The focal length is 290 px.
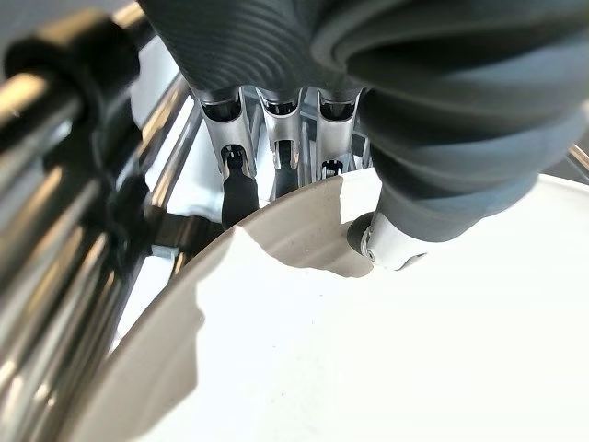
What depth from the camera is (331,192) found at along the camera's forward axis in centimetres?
10.4

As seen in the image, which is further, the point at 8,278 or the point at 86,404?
the point at 8,278

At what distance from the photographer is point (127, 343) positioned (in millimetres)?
76

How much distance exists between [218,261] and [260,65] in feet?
0.188

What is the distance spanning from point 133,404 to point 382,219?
84mm

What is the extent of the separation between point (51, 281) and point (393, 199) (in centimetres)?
12.7

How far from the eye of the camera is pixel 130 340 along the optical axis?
7.6 cm

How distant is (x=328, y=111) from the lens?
12.6 centimetres

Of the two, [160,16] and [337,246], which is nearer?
[160,16]

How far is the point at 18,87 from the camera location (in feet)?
0.209

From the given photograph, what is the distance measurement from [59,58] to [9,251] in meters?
0.069

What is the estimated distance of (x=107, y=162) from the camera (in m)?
0.104

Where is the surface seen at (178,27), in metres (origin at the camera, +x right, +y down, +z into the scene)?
(-0.028, -0.048, 0.066)

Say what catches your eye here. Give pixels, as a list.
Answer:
- plate (367, 350)

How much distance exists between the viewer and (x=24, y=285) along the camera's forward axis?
103 mm

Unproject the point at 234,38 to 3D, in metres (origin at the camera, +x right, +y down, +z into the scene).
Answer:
(-0.015, -0.046, 0.066)

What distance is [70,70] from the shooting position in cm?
6.8
